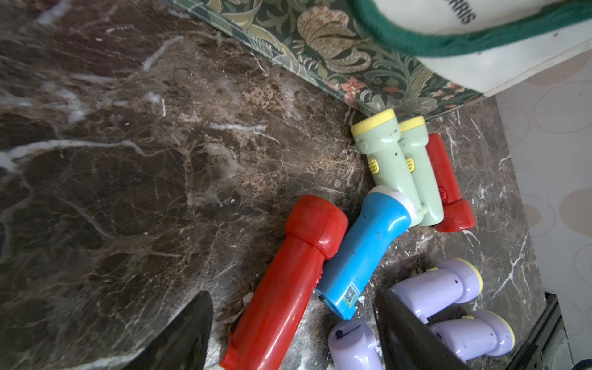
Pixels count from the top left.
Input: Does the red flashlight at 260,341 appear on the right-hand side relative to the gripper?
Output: nope
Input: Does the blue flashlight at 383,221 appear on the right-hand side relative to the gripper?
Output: yep
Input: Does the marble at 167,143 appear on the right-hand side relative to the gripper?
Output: nope
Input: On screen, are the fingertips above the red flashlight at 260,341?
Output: Yep.
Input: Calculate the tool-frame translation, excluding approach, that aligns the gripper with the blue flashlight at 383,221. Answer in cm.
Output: The gripper should go 8.2 cm right and 2.5 cm down.
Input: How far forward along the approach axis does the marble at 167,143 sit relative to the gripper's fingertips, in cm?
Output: I'd say 8.2 cm.
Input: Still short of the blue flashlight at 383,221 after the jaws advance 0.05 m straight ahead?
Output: yep
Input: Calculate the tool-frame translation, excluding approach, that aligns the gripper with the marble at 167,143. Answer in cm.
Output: The alignment correction needed for the marble at 167,143 in the end effector's frame is 8.9 cm left and 4.6 cm up.
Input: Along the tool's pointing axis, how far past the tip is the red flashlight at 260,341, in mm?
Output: Something like 11 mm.
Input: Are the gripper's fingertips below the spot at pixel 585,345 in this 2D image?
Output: Nope.
